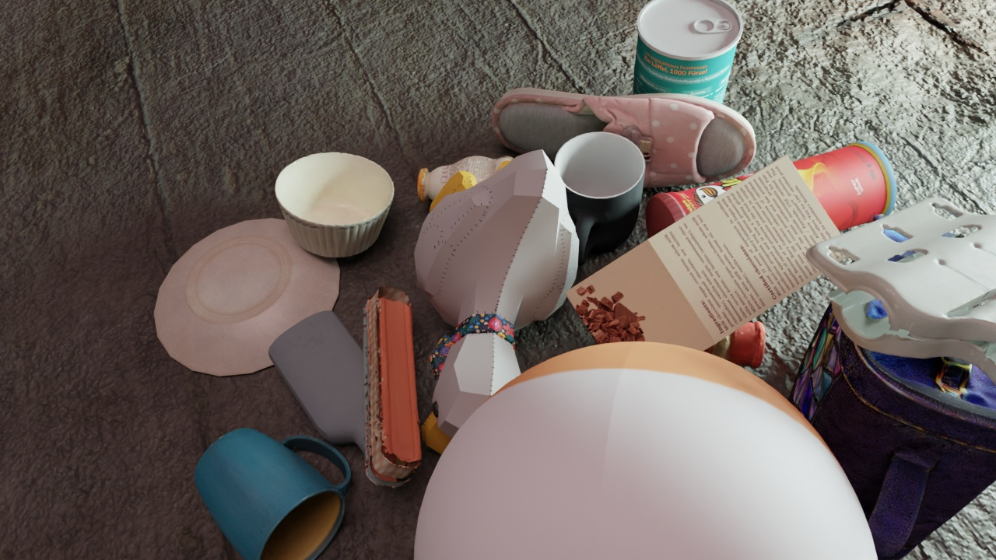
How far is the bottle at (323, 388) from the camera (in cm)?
62.9
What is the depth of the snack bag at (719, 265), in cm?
58.4
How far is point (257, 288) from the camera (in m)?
0.703
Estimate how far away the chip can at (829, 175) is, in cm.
68.2
